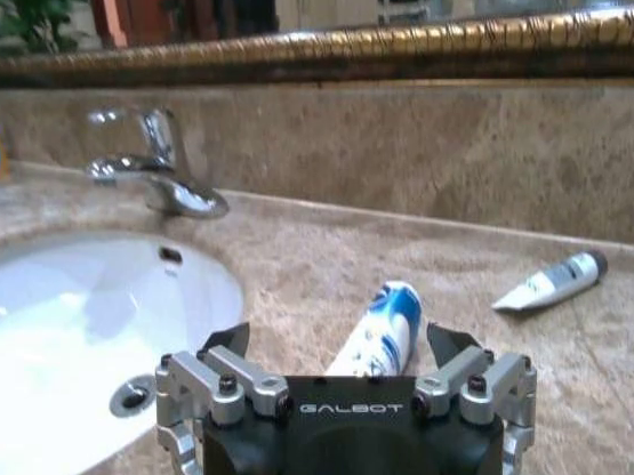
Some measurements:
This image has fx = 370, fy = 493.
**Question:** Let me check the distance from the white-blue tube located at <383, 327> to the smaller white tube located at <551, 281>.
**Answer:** 16.9cm

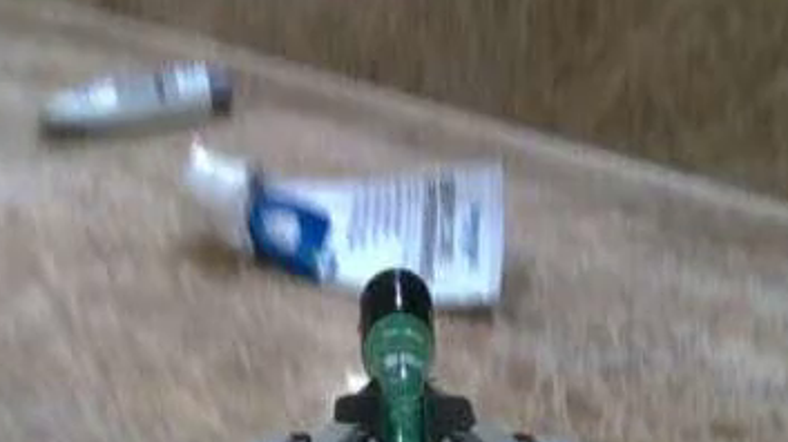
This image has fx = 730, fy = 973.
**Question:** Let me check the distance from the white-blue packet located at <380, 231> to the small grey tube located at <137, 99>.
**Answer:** 17.5cm

